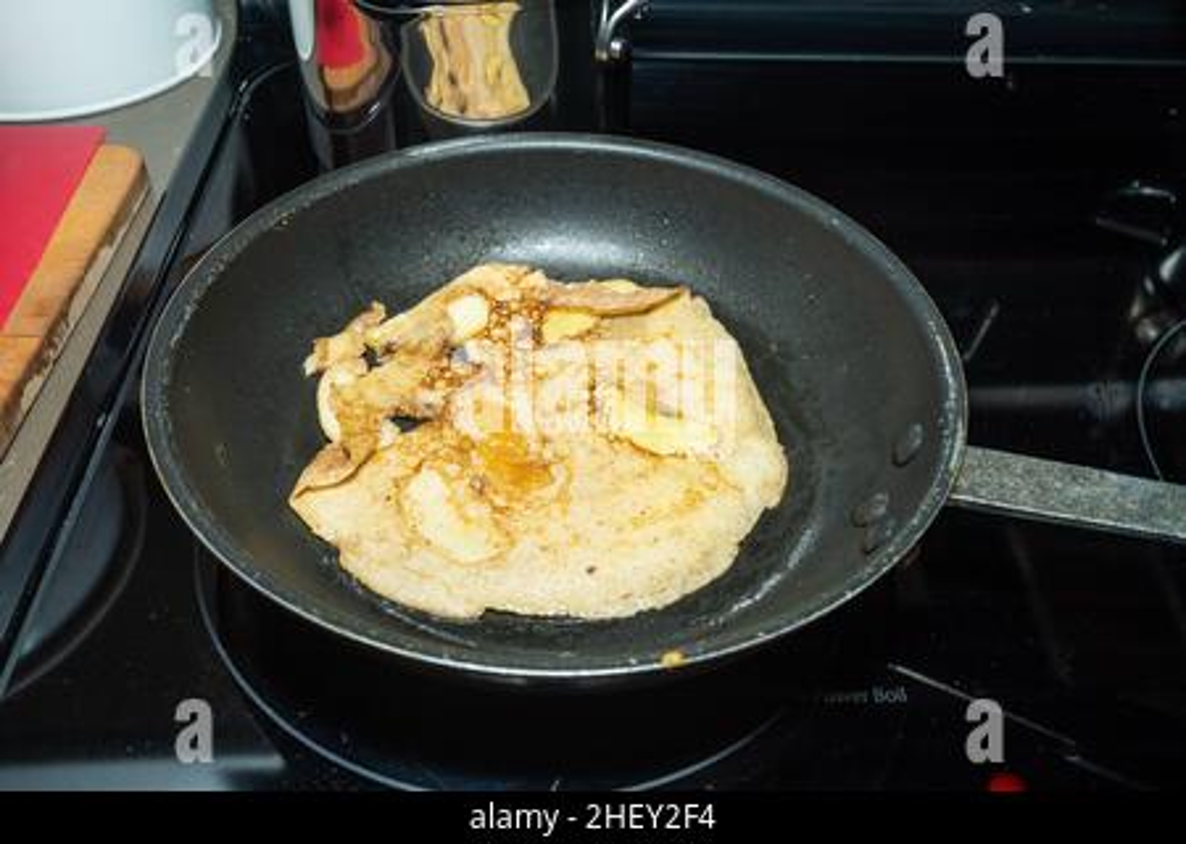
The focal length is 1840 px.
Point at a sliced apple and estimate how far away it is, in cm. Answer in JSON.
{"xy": [451, 518], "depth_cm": 64.4}
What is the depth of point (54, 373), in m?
0.69
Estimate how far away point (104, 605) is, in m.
0.62
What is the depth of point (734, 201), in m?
0.73
